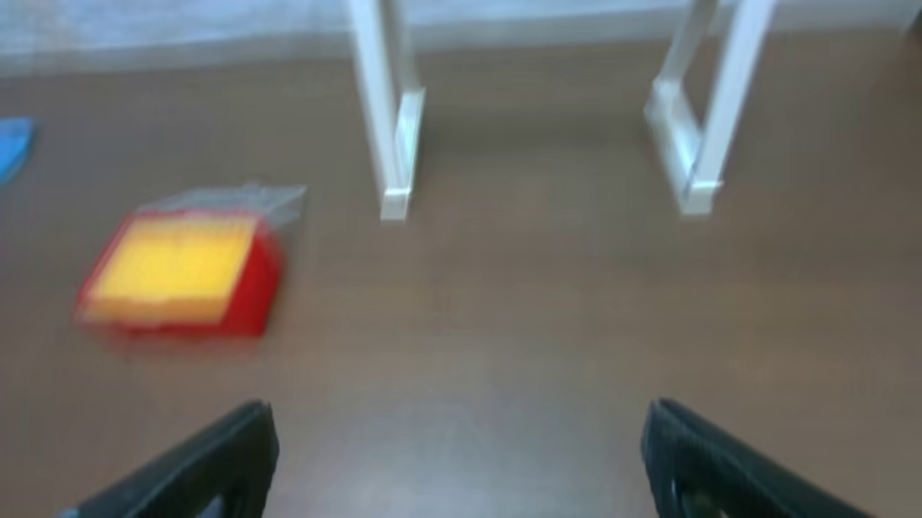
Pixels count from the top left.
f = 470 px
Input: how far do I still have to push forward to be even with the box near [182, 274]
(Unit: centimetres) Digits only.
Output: 23.1
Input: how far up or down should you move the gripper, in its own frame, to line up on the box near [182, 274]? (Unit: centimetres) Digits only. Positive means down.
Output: 9.7
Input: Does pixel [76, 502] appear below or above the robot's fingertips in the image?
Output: below
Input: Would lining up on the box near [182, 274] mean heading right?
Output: nope
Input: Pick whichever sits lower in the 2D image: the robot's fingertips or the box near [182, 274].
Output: the robot's fingertips
